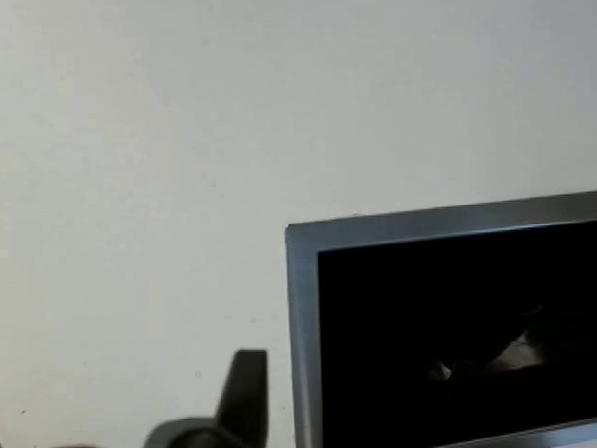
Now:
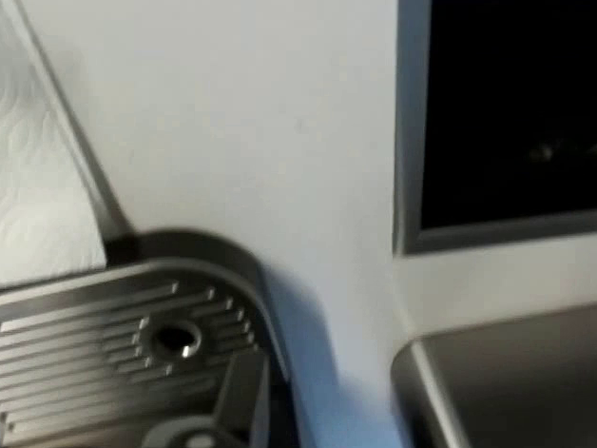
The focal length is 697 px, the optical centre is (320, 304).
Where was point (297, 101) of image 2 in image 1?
[194, 351]
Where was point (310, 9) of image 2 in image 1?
[203, 271]
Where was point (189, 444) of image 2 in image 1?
on the gripper
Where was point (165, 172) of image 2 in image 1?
[60, 425]
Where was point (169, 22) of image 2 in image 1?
[65, 287]
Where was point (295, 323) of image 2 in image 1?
out of view
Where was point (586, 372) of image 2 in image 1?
out of view
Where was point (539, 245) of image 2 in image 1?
out of view
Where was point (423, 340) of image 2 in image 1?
out of view
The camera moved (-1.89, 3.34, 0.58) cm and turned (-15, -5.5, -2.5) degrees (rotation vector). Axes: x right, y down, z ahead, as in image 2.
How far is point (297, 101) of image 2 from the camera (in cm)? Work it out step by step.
Same point in image 1: (194, 351)
Lens distortion: small
With the camera's turn undone = (194, 351) rotated by (15, 5.5, 2.5) degrees = (263, 163)
Shift in y = 163 - 101 = 62 px
Pixels from centre = 163 - 304 = -141 px
Depth = (focal length · move down - pixels from centre · move ahead) / shift = (697 · 3.34 - (-141) · 0.58) / 62 = (2327.98 - (-81.78)) / 62 = 2409.76 / 62 = 38.9 cm
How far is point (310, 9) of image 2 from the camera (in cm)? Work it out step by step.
Same point in image 1: (203, 271)
Lens distortion: small
With the camera's turn undone = (203, 271) rotated by (15, 5.5, 2.5) degrees = (273, 79)
Shift in y = 79 - 9 = 70 px
Pixels from centre = 79 - 304 = -225 px
Depth = (focal length · move down - pixels from centre · move ahead) / shift = (697 · 3.34 - (-225) · 0.58) / 70 = (2327.98 - (-130.5)) / 70 = 2458.48 / 70 = 35.1 cm
